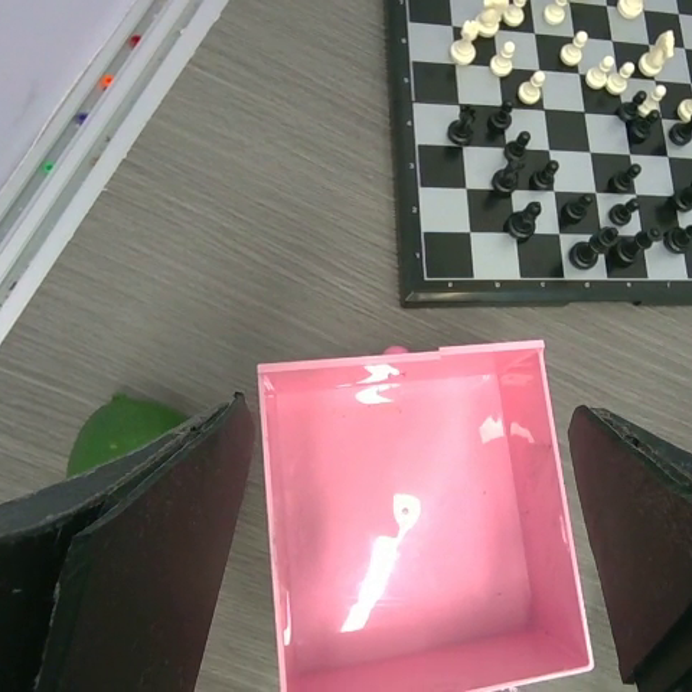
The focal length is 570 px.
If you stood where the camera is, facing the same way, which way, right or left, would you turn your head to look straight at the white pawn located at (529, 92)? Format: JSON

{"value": "right"}

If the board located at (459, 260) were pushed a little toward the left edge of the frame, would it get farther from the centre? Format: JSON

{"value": "no"}

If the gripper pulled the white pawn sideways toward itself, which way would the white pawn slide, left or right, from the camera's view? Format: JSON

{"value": "left"}

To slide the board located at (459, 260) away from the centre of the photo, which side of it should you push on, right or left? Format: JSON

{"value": "left"}

